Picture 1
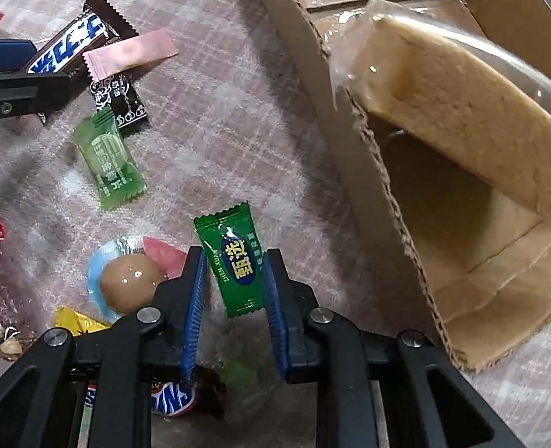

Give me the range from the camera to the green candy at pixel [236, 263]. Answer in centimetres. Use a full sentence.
From where the picture was taken, the green candy at pixel [236, 263] is about 12.8 cm away.

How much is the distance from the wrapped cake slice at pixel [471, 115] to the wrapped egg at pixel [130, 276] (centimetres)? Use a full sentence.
The actual distance between the wrapped cake slice at pixel [471, 115] and the wrapped egg at pixel [130, 276] is close to 13.5 cm.

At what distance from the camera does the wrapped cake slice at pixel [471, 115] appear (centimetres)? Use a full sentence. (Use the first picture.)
The camera's distance to the wrapped cake slice at pixel [471, 115] comes out to 6.8 cm.

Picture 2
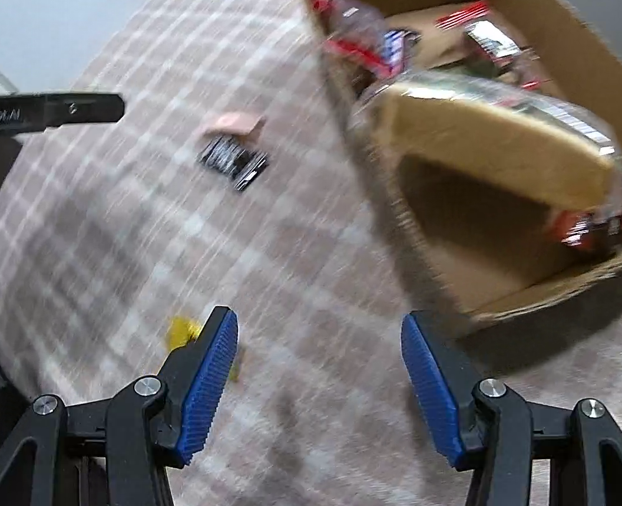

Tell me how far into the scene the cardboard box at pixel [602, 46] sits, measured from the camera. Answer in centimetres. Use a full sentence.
The z-distance from the camera to the cardboard box at pixel [602, 46] is 14.3 cm.

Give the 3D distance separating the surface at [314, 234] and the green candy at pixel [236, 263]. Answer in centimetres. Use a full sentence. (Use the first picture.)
In the real scene, the surface at [314, 234] and the green candy at pixel [236, 263] are separated by 3.7 cm, point to point.

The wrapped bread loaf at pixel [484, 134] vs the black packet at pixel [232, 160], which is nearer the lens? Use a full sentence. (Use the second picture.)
Between the wrapped bread loaf at pixel [484, 134] and the black packet at pixel [232, 160], the one closer to the camera is the wrapped bread loaf.

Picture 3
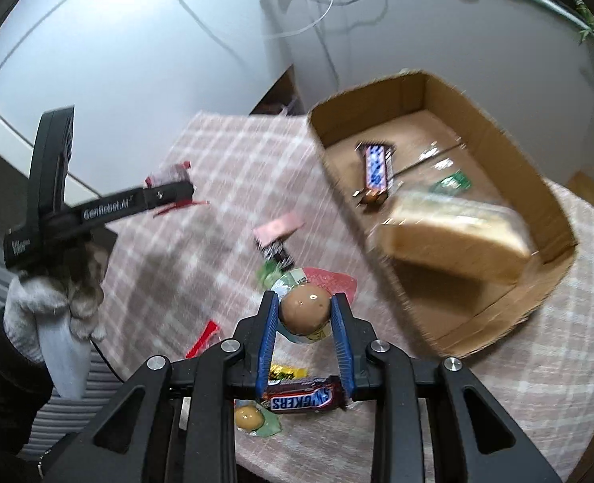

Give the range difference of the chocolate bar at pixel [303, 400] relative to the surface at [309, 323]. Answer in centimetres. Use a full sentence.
The chocolate bar at pixel [303, 400] is farther from the camera than the surface at [309, 323] by 5.4 cm.

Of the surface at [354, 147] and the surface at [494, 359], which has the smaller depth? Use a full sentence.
When the surface at [354, 147] and the surface at [494, 359] are compared by distance to the camera, the closer is the surface at [494, 359].

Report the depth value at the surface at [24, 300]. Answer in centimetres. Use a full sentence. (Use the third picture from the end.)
The camera's distance to the surface at [24, 300] comes out to 12.0 cm.

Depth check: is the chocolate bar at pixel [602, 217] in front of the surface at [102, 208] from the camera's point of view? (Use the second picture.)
yes

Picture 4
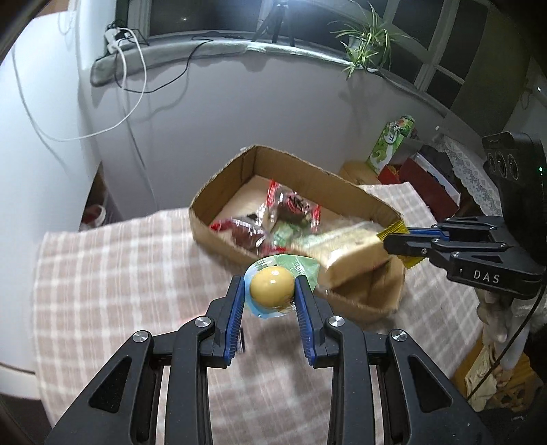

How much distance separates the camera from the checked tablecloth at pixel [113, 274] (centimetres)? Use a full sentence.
Looking through the camera, the checked tablecloth at pixel [113, 274] is about 21.0 cm away.

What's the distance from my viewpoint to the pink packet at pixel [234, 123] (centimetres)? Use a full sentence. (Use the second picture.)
The camera's distance to the pink packet at pixel [234, 123] comes out to 23.9 cm.

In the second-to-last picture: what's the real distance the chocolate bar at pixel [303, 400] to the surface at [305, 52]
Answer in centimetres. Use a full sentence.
The actual distance between the chocolate bar at pixel [303, 400] and the surface at [305, 52] is close to 78.2 cm.

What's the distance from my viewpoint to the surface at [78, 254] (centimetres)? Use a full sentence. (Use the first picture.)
From where the picture was taken, the surface at [78, 254] is about 12.5 cm away.

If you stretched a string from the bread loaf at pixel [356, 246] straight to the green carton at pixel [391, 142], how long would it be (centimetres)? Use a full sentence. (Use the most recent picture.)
Between the bread loaf at pixel [356, 246] and the green carton at pixel [391, 142], the distance is 80.1 cm.

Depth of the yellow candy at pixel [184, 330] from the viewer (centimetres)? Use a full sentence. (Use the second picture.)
The z-distance from the camera to the yellow candy at pixel [184, 330] is 19.6 cm.

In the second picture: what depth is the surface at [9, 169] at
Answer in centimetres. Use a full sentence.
The distance between the lens and the surface at [9, 169] is 32.2 cm.

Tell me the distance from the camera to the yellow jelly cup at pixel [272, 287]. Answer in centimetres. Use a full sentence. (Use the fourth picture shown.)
The yellow jelly cup at pixel [272, 287] appears at a camera distance of 11.0 cm.

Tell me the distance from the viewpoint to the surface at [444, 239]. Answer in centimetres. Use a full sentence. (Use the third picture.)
The image puts the surface at [444, 239] at a depth of 13.3 cm.

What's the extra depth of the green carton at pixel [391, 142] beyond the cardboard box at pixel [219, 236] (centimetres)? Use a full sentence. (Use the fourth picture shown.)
Taking the cardboard box at pixel [219, 236] as the reference, the green carton at pixel [391, 142] is farther away by 54.6 cm.

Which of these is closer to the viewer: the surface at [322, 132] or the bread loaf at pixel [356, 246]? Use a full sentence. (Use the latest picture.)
Looking at the surface at [322, 132] and the bread loaf at pixel [356, 246], the camera sits closer to the bread loaf at pixel [356, 246].

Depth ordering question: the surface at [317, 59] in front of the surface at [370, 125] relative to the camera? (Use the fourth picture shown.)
yes

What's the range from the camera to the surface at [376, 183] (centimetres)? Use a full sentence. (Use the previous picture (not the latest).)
From where the picture was taken, the surface at [376, 183] is about 21.2 cm away.

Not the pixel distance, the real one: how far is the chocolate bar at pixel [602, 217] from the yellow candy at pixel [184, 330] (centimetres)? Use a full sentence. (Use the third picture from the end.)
The direct distance between the chocolate bar at pixel [602, 217] and the yellow candy at pixel [184, 330] works out to 21.6 cm.

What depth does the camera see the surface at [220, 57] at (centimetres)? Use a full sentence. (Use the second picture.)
Looking through the camera, the surface at [220, 57] is about 28.4 cm away.

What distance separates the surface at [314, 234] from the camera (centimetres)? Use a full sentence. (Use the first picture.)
Relative to the camera, the surface at [314, 234] sits at a depth of 13.6 cm.

